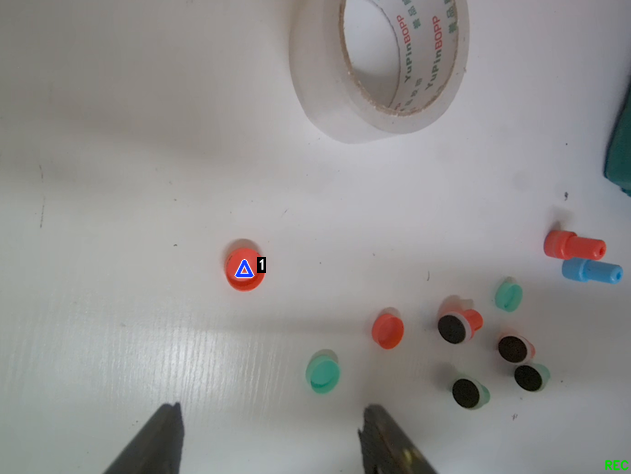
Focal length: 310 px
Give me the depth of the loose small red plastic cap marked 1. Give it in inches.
8.0

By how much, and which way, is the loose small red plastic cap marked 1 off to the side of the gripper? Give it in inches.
left 0.7

